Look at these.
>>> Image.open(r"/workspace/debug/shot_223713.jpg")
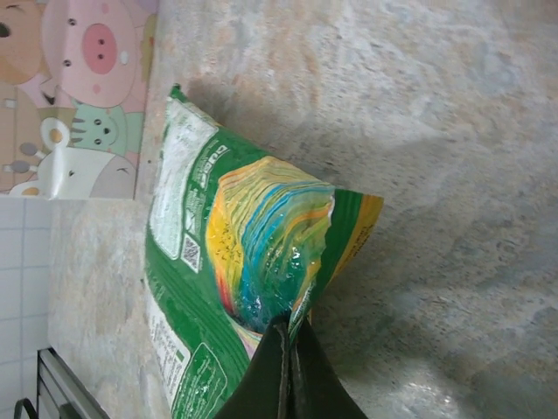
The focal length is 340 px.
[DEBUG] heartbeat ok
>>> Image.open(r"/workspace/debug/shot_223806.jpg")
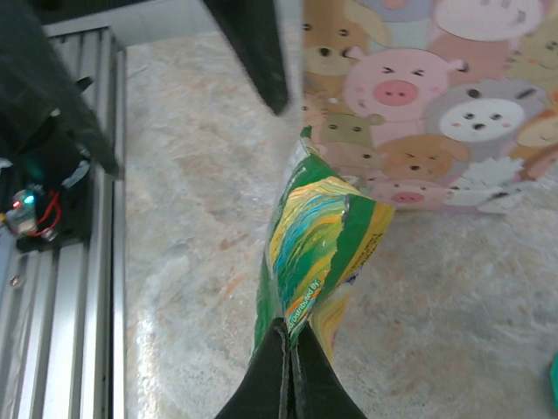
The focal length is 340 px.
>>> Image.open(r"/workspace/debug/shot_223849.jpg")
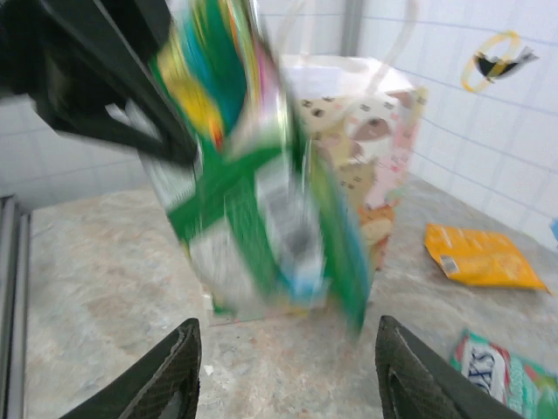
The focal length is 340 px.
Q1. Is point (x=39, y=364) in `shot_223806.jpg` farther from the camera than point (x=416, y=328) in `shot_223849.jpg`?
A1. No

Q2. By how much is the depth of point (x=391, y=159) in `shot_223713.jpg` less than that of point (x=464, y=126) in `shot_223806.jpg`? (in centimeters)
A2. 12.7 centimeters

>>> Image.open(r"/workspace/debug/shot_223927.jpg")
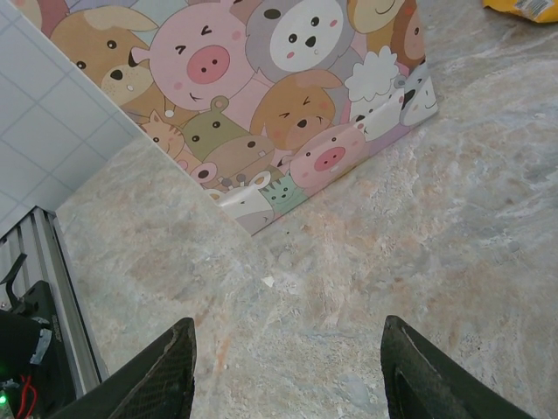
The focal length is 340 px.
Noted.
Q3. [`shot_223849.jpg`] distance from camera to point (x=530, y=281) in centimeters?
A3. 43.6 centimeters

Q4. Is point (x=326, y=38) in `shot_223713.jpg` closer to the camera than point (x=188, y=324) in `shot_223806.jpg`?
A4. Yes

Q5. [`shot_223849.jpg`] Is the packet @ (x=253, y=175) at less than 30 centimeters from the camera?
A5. Yes

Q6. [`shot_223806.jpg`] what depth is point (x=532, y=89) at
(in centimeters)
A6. 20.2 centimeters

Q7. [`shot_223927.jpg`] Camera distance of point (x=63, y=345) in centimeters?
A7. 35.8 centimeters

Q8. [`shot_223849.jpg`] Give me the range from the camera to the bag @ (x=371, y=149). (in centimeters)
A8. 29.1 centimeters

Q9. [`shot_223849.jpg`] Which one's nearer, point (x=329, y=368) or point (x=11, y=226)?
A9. Point (x=329, y=368)

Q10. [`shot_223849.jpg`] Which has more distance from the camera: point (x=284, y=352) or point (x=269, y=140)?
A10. Point (x=284, y=352)

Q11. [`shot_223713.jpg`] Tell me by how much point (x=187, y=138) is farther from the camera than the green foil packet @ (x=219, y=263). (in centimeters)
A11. 2.7 centimeters

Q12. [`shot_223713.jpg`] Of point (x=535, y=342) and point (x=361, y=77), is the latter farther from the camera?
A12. Yes

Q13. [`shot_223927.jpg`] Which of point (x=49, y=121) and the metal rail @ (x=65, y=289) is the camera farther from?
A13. Point (x=49, y=121)

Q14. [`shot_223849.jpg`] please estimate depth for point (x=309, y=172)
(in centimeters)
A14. 9.9 centimeters

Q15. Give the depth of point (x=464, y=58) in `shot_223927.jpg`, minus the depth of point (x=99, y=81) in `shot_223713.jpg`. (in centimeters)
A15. 11.3 centimeters

